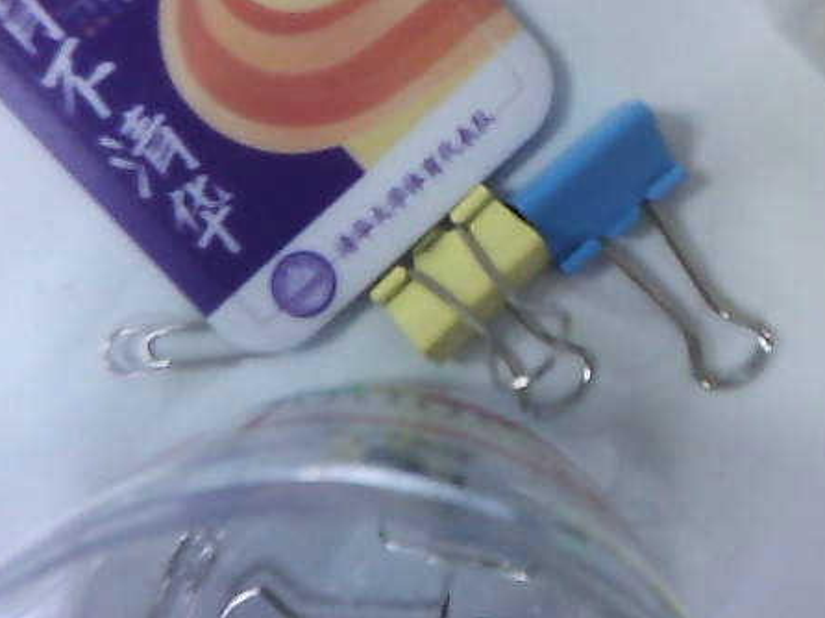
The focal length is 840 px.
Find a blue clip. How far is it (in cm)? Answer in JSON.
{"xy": [589, 198], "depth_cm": 13.5}
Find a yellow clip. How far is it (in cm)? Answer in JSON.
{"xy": [428, 319], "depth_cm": 13.4}
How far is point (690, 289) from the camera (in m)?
0.14
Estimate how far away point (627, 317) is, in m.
0.14
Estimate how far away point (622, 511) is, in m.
0.14
